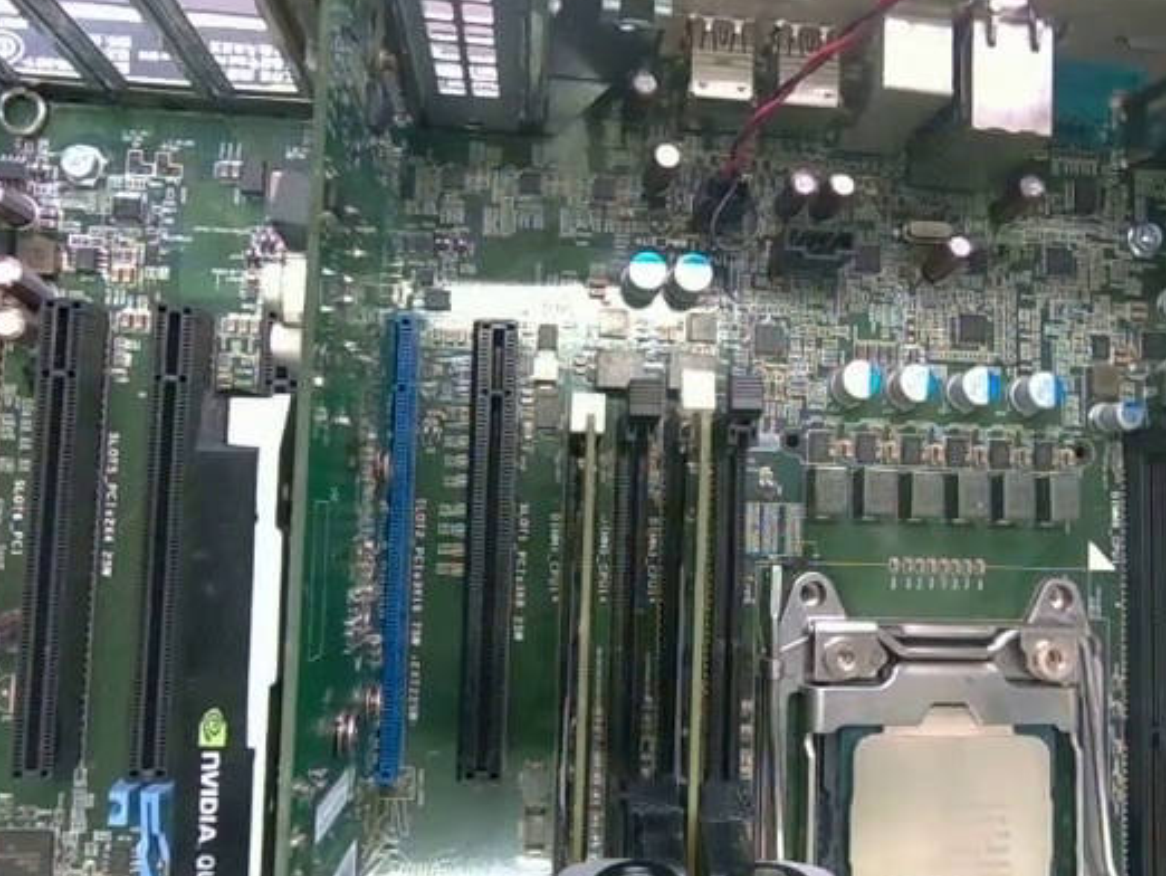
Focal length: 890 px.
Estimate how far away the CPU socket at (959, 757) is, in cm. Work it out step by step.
True span ≈ 7.5 cm
Edge pixels: (760, 751), (1106, 762)
Apparent span = sqrt((1106 - 760)^2 + (762 - 751)^2) = 346 px
Depth = focal length * true span / apparent span = 890 * 7.5 / 346 = 19.3 cm
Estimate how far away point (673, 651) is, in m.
0.174
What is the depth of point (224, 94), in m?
0.174
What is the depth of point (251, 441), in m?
0.112
